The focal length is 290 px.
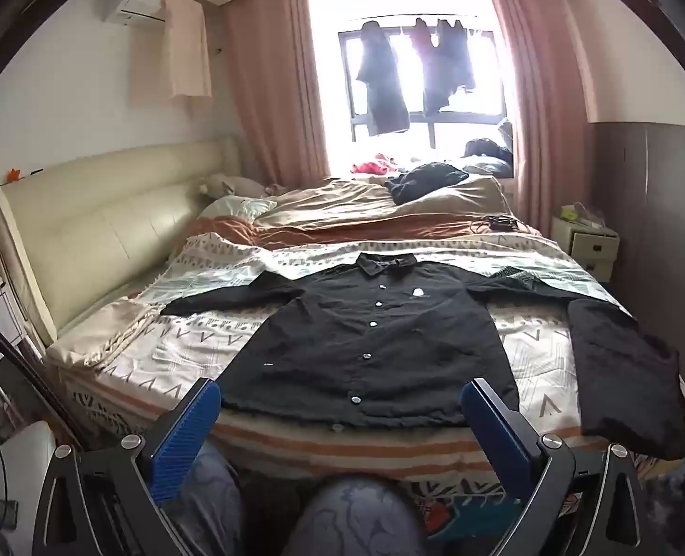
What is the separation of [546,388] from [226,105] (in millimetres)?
2487

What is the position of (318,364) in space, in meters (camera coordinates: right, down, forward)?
(-0.041, 0.149, 0.482)

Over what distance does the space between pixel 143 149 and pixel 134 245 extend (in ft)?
1.886

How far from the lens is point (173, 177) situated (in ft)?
4.659

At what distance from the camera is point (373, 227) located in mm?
1266

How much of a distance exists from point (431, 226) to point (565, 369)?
94.4 cm

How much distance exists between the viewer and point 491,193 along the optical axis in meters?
1.412

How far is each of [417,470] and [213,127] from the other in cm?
244.0

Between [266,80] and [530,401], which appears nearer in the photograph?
[530,401]

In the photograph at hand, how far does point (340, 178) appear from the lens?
6.367 feet

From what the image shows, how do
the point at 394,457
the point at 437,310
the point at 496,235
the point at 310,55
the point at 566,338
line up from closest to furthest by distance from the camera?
the point at 394,457
the point at 566,338
the point at 437,310
the point at 496,235
the point at 310,55

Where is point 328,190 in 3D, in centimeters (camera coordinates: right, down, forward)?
(-8.9, -55.6, 178.3)

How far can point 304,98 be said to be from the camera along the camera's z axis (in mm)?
1746

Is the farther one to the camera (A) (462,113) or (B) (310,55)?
(A) (462,113)

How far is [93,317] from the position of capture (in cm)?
67.6

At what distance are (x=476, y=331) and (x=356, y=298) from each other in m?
0.317

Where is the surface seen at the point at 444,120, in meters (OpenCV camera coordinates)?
(1.000, -1.564, 2.442)

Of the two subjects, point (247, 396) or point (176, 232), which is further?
point (176, 232)

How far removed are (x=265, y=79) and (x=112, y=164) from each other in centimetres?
128.2

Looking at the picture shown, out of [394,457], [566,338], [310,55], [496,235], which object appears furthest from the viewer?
[310,55]

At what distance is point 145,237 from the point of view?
3.787 ft

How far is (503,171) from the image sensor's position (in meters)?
1.742

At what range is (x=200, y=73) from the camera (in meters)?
1.393
